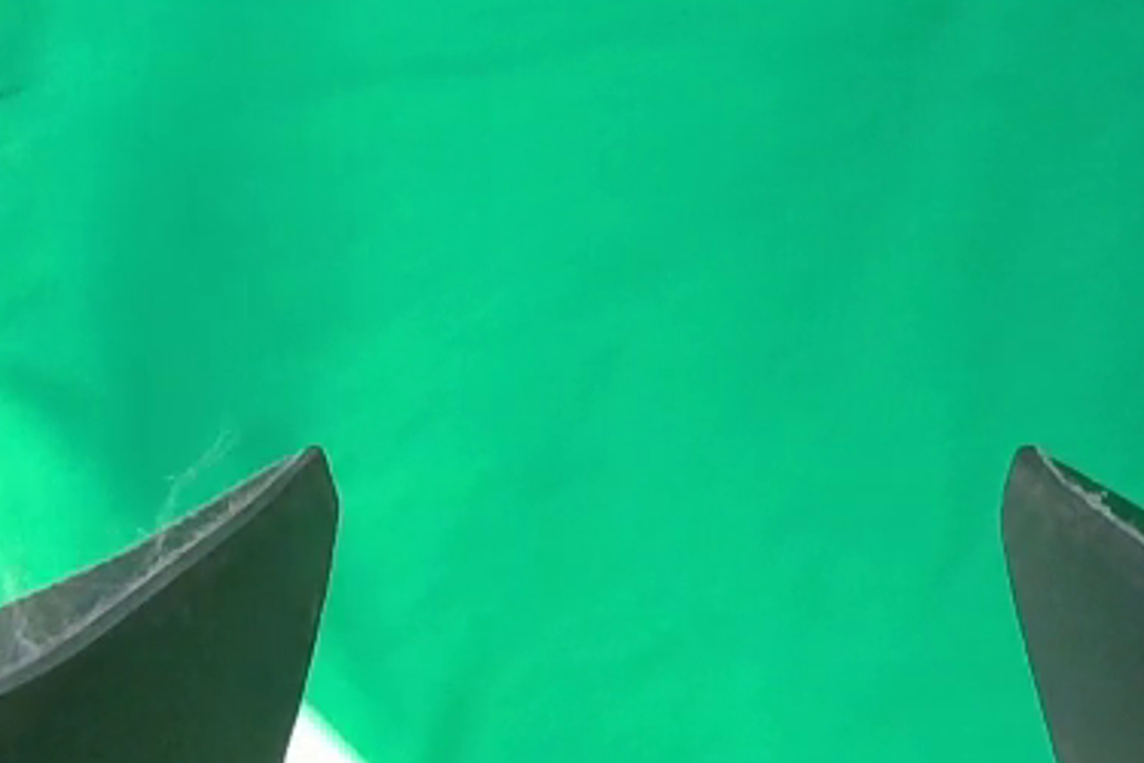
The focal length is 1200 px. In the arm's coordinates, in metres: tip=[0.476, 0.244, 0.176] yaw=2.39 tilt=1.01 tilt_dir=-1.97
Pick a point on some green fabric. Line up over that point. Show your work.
Green fabric: pixel (669, 74)
Spot straight below the gripper: (991, 438)
Gap right in the image ≈ -0.085 m
Gap up in the image ≈ 0.098 m
Image right, in the arm's axes = (cos(yaw), sin(yaw)) = (cos(2.39), sin(2.39)) = (-0.731, 0.683)
Image up, in the arm's axes = (-sin(yaw), cos(yaw)) = (-0.683, -0.731)
Move = gap right * image right + gap up * image up = -0.085 * (-0.731, 0.683) + 0.098 * (-0.683, -0.731) = (-0.005, -0.130) m
New position = tip + move = (0.476, 0.244) + (-0.005, -0.130) = (0.471, 0.114) m
Distance to move = sqrt((-0.005)^2 + (-0.130)^2) = 0.130 m
Already lined up (within 0.02 m)? 0.130 >= 0.02, so no
